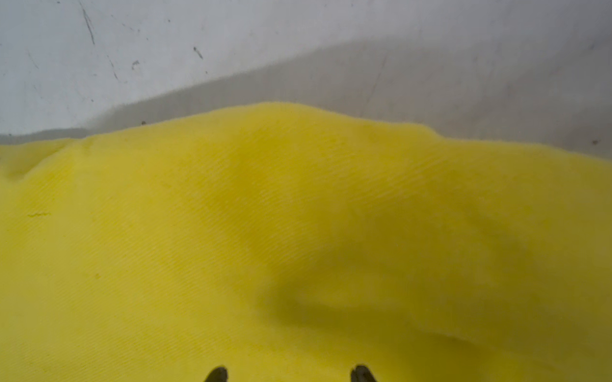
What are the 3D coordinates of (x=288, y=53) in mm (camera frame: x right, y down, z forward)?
(-6, -43, 110)

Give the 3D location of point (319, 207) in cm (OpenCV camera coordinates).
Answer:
(0.4, 0.5, 9.9)

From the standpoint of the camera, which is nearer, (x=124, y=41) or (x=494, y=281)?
(x=494, y=281)

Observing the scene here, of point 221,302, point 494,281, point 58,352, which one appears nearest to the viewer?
point 494,281

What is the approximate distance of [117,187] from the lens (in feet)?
0.367

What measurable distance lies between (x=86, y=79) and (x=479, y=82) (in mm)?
145

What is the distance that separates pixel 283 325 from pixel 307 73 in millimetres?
81

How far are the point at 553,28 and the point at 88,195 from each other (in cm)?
15.7

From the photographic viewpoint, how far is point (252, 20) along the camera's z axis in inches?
4.37

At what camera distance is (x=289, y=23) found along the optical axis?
4.27 inches

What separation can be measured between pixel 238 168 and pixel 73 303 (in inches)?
3.89

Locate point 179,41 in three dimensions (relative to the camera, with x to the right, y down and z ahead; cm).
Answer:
(-4.7, -5.1, 11.8)

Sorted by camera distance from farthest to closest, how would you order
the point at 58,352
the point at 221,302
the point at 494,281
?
the point at 58,352, the point at 221,302, the point at 494,281

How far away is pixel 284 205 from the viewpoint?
101 millimetres

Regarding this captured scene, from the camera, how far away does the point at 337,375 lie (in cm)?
11.2

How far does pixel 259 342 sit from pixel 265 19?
0.348 ft

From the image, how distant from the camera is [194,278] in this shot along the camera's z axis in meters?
0.114

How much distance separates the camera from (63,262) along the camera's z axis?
0.423 ft

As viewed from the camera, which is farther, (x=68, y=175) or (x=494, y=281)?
(x=68, y=175)

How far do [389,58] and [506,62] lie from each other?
32 millimetres

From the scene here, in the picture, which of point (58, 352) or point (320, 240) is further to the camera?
point (58, 352)

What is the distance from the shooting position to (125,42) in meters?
0.123

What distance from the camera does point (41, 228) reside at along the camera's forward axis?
0.418 ft
